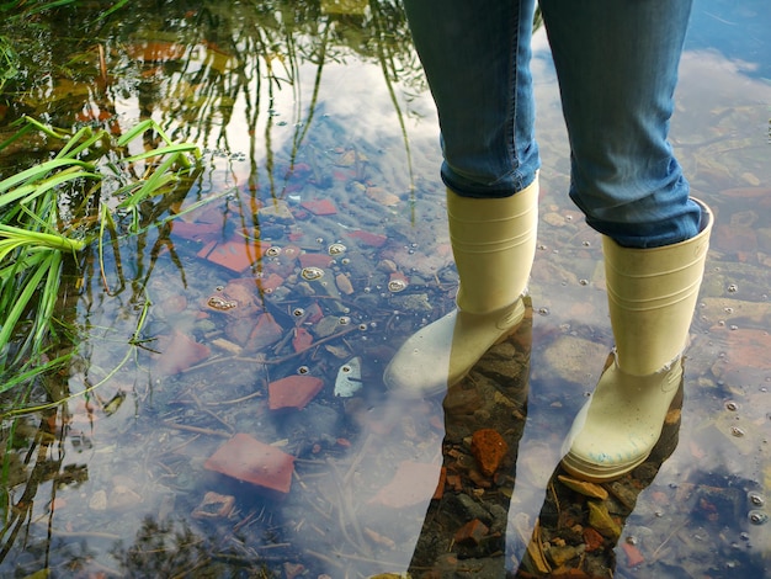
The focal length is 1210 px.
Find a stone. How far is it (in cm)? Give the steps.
Location: (253, 463)
Edge pixels: (214, 452), (291, 473)
Apparent span = sqrt((291 - 214)^2 + (473 - 452)^2) = 80 px
True span ≈ 10.6 cm
Depth = focal length * true span / apparent span = 1210 * 10.6 / 80 = 160.3 cm
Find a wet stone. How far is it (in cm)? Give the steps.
Location: (411, 302)
Edge pixels: (389, 301), (432, 306)
Apparent span = sqrt((432 - 389)^2 + (306 - 301)^2) = 43 px
True span ≈ 6.7 cm
Depth = focal length * true span / apparent span = 1210 * 6.7 / 43 = 188.5 cm
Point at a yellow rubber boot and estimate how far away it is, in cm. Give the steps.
Location: (639, 354)
Edge pixels: (600, 479), (698, 201)
Apparent span = sqrt((698 - 600)^2 + (479 - 201)^2) = 295 px
True span ≈ 38.5 cm
Depth = focal length * true span / apparent span = 1210 * 38.5 / 295 = 157.9 cm
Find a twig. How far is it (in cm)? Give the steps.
Location: (197, 429)
Edge pixels: (164, 423), (230, 435)
Apparent span = sqrt((230 - 164)^2 + (435 - 423)^2) = 67 px
True span ≈ 9.3 cm
Depth = focal length * true span / apparent span = 1210 * 9.3 / 67 = 168.0 cm
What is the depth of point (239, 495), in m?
1.57
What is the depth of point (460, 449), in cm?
162.3
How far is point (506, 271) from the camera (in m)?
1.70
